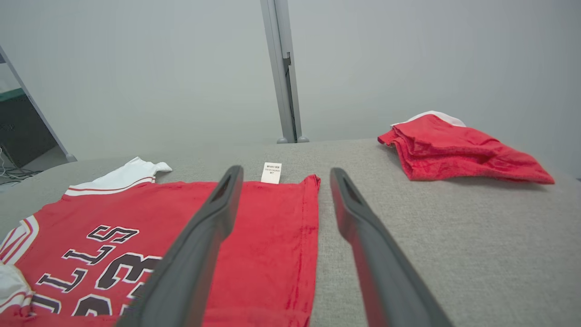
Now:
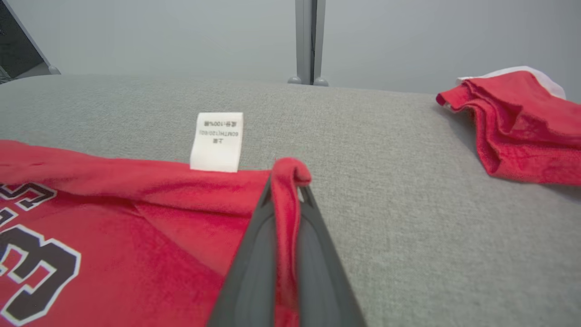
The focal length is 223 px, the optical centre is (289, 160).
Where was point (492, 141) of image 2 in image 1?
[408, 160]
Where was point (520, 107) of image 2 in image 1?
[414, 138]
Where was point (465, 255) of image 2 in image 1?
[394, 221]
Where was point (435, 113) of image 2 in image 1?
[379, 149]
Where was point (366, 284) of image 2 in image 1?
[341, 242]
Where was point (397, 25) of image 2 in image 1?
[350, 93]
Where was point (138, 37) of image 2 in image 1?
[151, 123]
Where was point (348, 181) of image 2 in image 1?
[325, 195]
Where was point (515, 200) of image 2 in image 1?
[425, 190]
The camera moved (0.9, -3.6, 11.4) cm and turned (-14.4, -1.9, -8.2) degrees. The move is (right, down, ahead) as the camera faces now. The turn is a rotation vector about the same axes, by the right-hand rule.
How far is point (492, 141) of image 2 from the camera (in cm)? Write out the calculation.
Same point in image 1: (408, 160)
Lens distortion: too large to triangulate
Depth ≈ 17.9 cm
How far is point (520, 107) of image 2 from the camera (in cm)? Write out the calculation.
Same point in image 1: (414, 138)
Lens distortion: too large to triangulate
Depth ≈ 16.1 cm
